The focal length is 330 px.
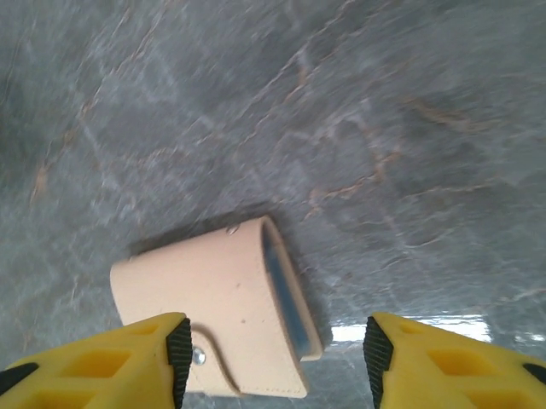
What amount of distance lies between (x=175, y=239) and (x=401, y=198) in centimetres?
11.9

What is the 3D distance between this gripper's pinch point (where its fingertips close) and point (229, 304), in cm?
6.2

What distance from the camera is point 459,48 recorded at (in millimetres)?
111

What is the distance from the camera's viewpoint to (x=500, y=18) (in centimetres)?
10.5

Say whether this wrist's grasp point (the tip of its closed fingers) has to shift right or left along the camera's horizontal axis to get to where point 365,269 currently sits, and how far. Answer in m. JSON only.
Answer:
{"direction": "right", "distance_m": 0.037}

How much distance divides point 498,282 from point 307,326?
0.08 m

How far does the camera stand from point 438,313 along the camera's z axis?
0.13 m

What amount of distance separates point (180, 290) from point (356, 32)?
5.42 inches

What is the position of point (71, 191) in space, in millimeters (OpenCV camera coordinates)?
(-132, -7, 212)

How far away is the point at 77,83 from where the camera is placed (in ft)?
0.62

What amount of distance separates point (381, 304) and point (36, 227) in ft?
0.79

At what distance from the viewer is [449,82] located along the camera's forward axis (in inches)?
4.50

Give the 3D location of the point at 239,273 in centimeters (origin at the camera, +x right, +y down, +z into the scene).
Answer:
(-1.6, 3.1, 14.5)

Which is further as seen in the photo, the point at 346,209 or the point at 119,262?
the point at 119,262

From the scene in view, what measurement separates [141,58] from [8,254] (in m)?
0.21

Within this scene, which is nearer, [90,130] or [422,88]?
[422,88]

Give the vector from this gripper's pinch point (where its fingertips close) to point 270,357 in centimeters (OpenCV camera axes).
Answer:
(-0.3, 3.3, 5.3)

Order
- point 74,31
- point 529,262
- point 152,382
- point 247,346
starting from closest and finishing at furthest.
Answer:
point 152,382
point 529,262
point 247,346
point 74,31

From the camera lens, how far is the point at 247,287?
0.471 feet

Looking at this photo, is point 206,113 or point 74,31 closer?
point 206,113

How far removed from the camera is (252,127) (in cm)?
14.9

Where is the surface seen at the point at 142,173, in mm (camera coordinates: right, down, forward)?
(-73, -16, 183)

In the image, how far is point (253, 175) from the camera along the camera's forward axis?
0.15m

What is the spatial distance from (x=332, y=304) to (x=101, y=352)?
104 mm

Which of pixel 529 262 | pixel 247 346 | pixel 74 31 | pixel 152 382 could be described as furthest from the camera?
pixel 74 31

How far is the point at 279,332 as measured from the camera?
14.0 centimetres

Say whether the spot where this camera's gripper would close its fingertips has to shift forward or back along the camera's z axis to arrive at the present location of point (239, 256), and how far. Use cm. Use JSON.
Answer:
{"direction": "forward", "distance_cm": 5.1}
